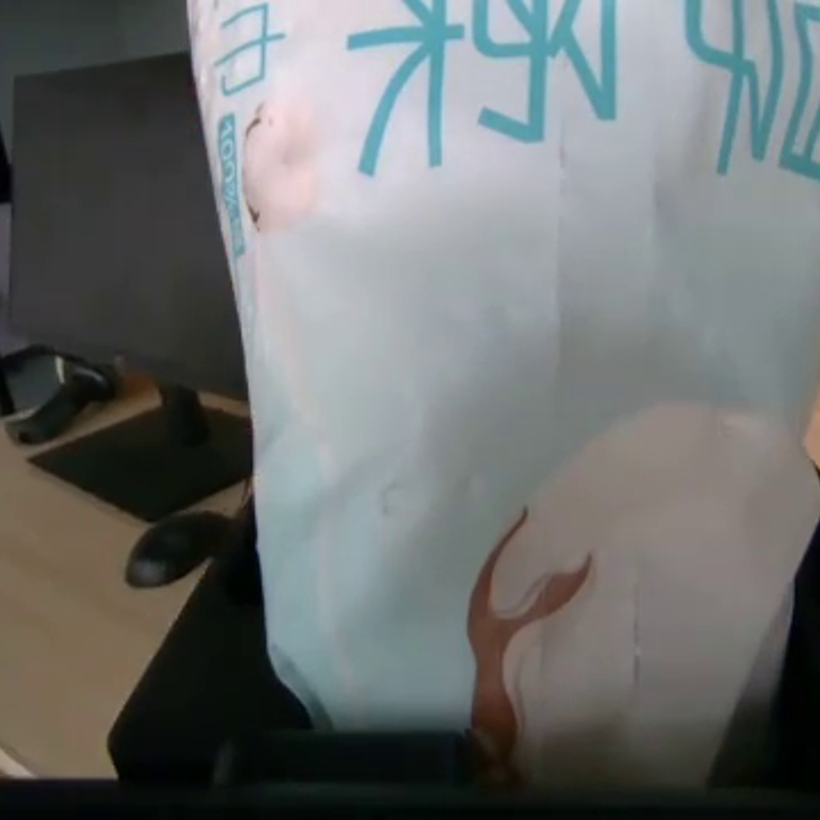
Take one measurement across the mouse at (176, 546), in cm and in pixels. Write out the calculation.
True span ≈ 4.2 cm
Edges: (164, 520), (190, 573)
Span in pixels = √((190 - 164)² + (573 - 520)²) = 59 px
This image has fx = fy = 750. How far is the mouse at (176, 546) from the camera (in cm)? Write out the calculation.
Distance from the camera = focal length × true span / span in pixels = 750 × 4.2 / 59 = 53.4 cm
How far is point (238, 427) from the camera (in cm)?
74.3
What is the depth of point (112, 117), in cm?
62.4
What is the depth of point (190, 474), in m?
0.637
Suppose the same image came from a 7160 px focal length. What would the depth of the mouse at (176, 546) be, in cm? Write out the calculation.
Distance from the camera = focal length × true span / span in pixels = 7160 × 4.2 / 59 = 509.7 cm
